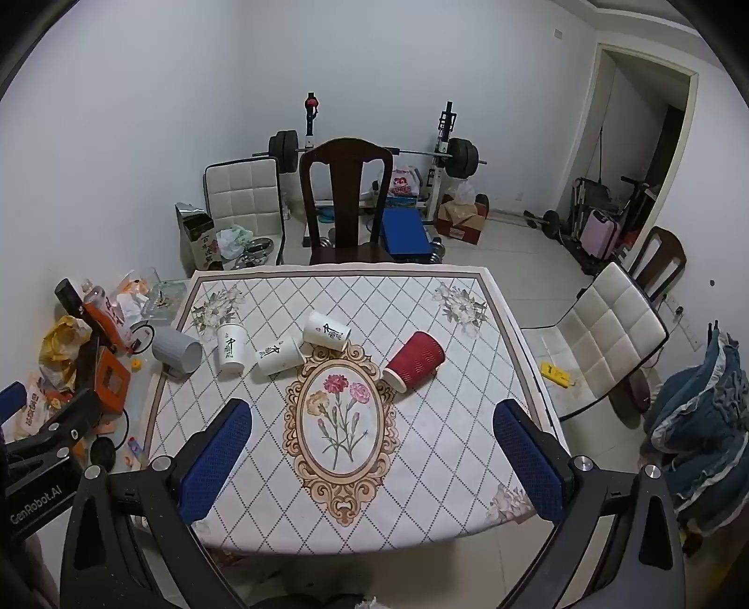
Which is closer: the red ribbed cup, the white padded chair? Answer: red ribbed cup
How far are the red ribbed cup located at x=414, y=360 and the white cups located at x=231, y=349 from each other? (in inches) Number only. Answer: 14.6
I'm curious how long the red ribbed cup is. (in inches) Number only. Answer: 5.0
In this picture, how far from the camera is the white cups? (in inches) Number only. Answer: 21.4
